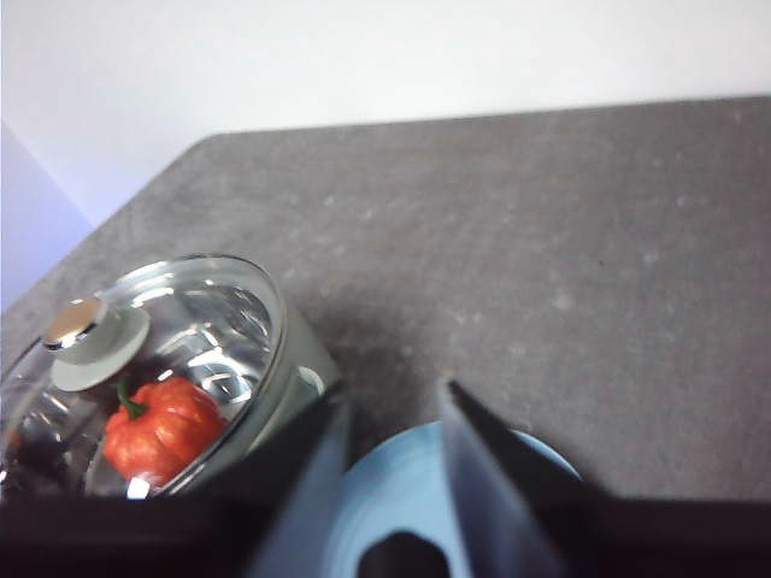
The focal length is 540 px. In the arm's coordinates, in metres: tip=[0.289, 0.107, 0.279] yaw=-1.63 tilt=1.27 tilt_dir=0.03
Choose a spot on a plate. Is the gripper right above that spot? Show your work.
Plate: at (392, 488)
Where the gripper would land: below the image
Error right in the image ≈ -0.068 m
Error up in the image ≈ 0.131 m
Image right, in the arm's axes = (cos(yaw), sin(yaw)) = (cos(-1.63), sin(-1.63)) = (-0.059, -0.998)
Image up, in the arm's axes = (-sin(yaw), cos(yaw)) = (0.998, -0.059)
Move = error right × image right + error up × image up = -0.068 × (-0.059, -0.998) + 0.131 × (0.998, -0.059) = (0.135, 0.060) m
Target = tip + move = (0.289, 0.107) + (0.135, 0.060) = (0.424, 0.167) m
Distance to move = √(0.135² + 0.060²) = 0.148 m
Lined up (within 0.02 m)? 0.148 ≥ 0.02, so no
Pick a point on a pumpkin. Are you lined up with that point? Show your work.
Pumpkin: at (163, 426)
Where the gripper would land: below the image
Error right in the image ≈ -0.209 m
Error up in the image ≈ 0.146 m
Image right, in the arm's axes = (cos(yaw), sin(yaw)) = (cos(-1.63), sin(-1.63)) = (-0.059, -0.998)
Image up, in the arm's axes = (-sin(yaw), cos(yaw)) = (0.998, -0.059)
Move = error right × image right + error up × image up = -0.209 × (-0.059, -0.998) + 0.146 × (0.998, -0.059) = (0.158, 0.200) m
Target = tip + move = (0.289, 0.107) + (0.158, 0.200) = (0.447, 0.307) m
Distance to move = √(0.158² + 0.200²) = 0.255 m
Lined up (within 0.02 m)? 0.255 ≥ 0.02, so no
